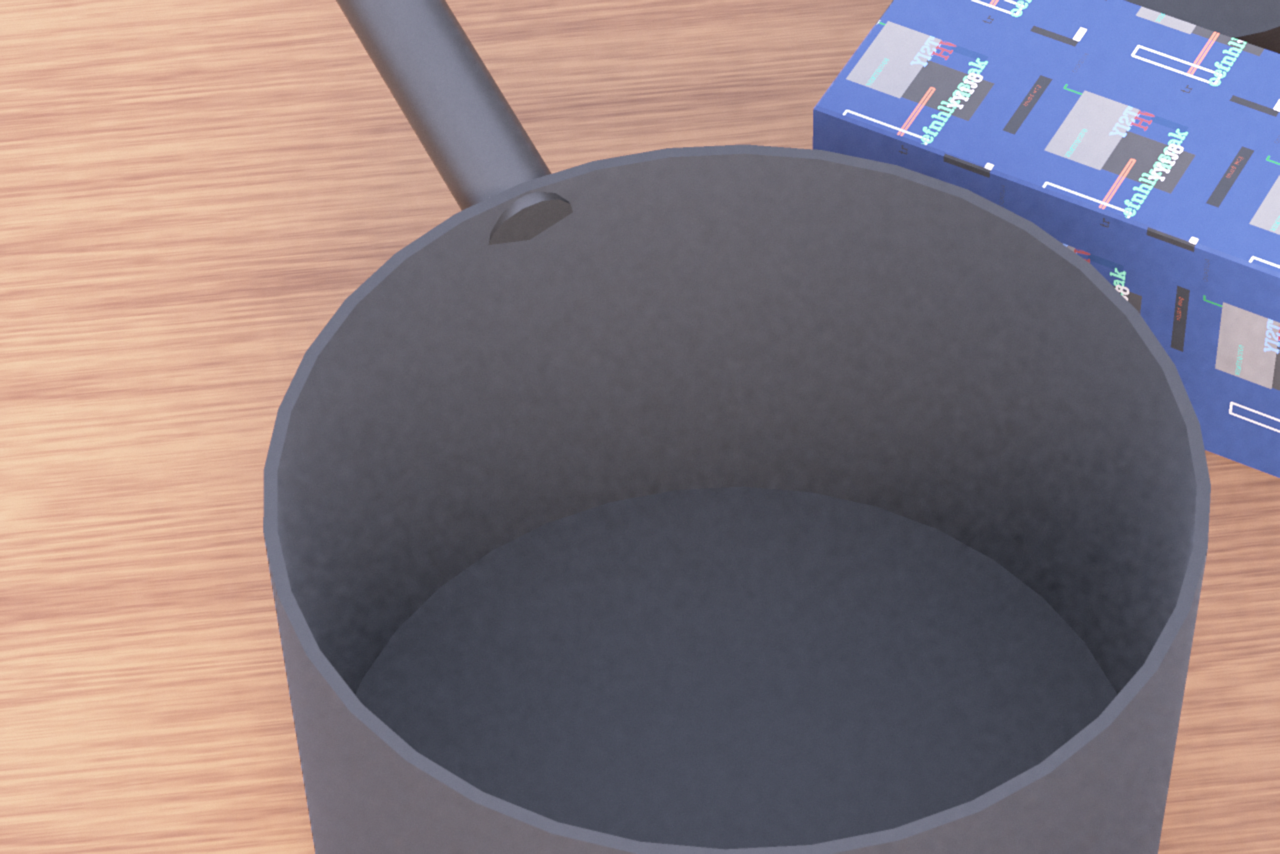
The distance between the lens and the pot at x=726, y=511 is 42.7 inches.
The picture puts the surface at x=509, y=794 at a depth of 40.5 inches.
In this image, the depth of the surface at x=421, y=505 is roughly 41.1 inches.
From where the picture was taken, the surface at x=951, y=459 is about 41.7 inches away.
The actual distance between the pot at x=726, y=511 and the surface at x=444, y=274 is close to 4.7 inches.
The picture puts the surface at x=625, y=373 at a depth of 41.6 inches.
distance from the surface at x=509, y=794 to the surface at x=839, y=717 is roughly 3.1 inches
